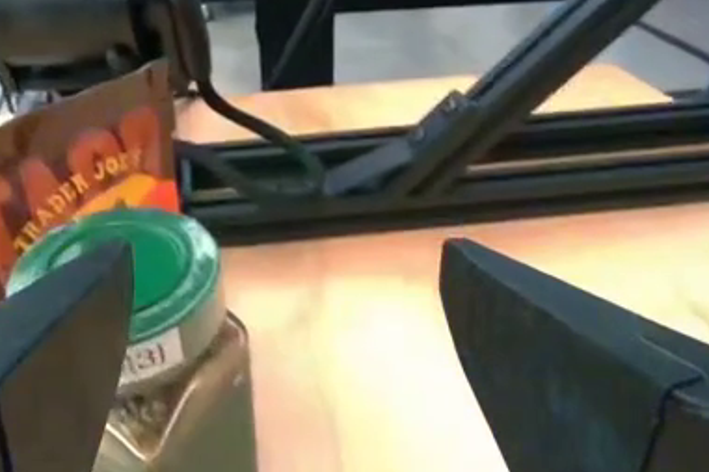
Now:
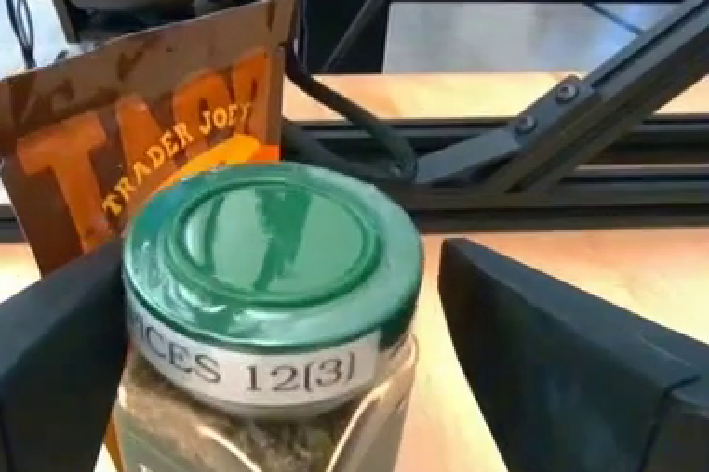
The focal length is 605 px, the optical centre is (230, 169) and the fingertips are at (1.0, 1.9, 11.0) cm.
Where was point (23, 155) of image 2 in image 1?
out of view
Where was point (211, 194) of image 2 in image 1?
[76, 237]
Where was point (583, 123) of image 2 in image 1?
[464, 132]
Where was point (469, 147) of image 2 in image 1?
[373, 158]
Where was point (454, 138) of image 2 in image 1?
[365, 149]
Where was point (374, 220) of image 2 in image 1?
[189, 246]
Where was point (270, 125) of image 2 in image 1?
[165, 163]
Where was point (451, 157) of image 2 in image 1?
[357, 167]
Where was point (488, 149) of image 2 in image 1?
[388, 159]
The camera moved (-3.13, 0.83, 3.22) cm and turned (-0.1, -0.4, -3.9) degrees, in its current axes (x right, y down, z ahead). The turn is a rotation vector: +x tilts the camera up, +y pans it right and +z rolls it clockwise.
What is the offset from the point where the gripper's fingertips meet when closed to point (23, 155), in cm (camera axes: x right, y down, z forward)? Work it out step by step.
Same point in image 1: out of view, so can't triangulate
Depth ≈ 10.6 cm
Right of the camera = (x - centre x) · depth / focal length = (23 - 230) · 10.6 / 605 = -3.6 cm
Down from the camera = (y - centre y) · depth / focal length = (155 - 169) · 10.6 / 605 = -0.2 cm
Offset = (right, down, depth) - fingertips = (-3.6, -0.2, 10.6) - (1.0, 1.9, 11.0) = (-4.6, -2.1, -0.4) cm
Would the fingertips close on that exact spot? no
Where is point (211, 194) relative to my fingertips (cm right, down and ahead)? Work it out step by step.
Same point in image 1: (76, 237)
Lens distortion: small
Corrected for the turn = (76, 237) rotated by (0.1, 0.4, 3.9) degrees = (76, 225)
Disparity in x = 76 - 211 = -135 px
Pixels from centre = 76 - 230 = -154 px
Depth = (focal length · move right - pixels from centre · move ahead) / disparity = (605 · (-3.13) - (-154) · 3.22) / (-135) = (-1893.65 - (-495.88)) / (-135) = -1397.77 / (-135) = 10.4 cm
Right of the camera = (x - centre x) · depth / focal length = (211 - 230) · 10.4 / 605 = -0.3 cm
Down from the camera = (y - centre y) · depth / focal length = (194 - 169) · 10.4 / 605 = 0.4 cm
Offset = (right, down, depth) - fingertips = (-0.3, 0.4, 10.4) - (1.0, 1.9, 11.0) = (-1.3, -1.5, -0.6) cm
Would the fingertips close on that exact spot? maybe
